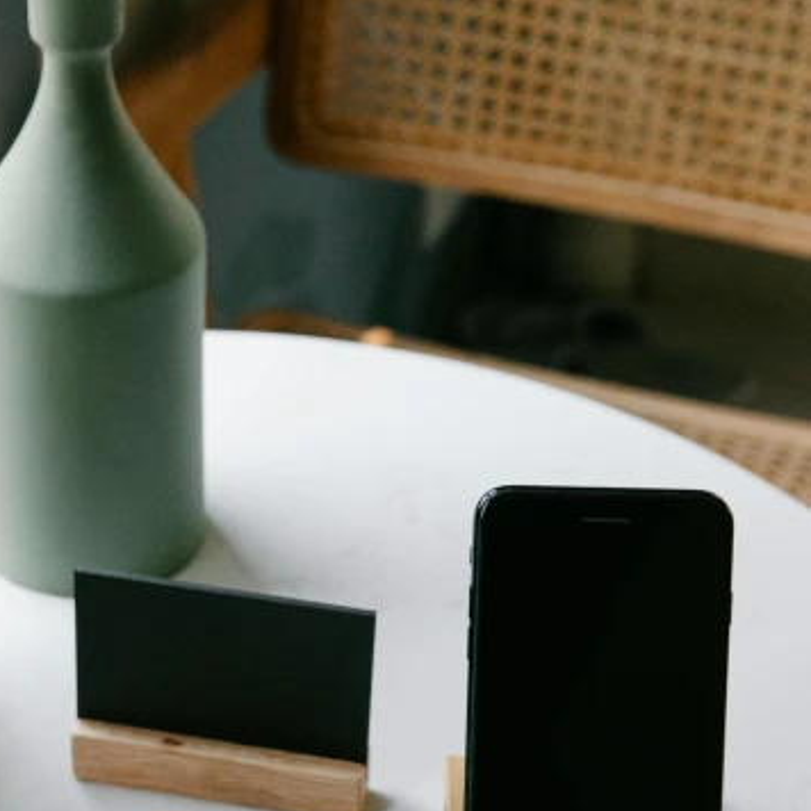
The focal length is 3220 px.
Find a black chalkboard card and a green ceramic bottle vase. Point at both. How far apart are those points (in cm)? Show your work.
Black chalkboard card: pixel (222, 691), depth ~ 91.5 cm
Green ceramic bottle vase: pixel (80, 322), depth ~ 94.0 cm
Difference in the image plane ~ 11.5 cm
Depth difference = 94.0 - 91.5 = 2.5 cm
Straight-line distance = sqrt(difference in the image plane**2 + depth difference**2) = sqrt(11.5**2 + 2.5**2) = 11.8 cm
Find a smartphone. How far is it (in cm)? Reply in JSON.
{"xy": [593, 734], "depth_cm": 85.4}
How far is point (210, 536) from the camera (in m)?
1.033
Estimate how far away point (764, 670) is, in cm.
97.3
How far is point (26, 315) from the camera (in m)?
0.943
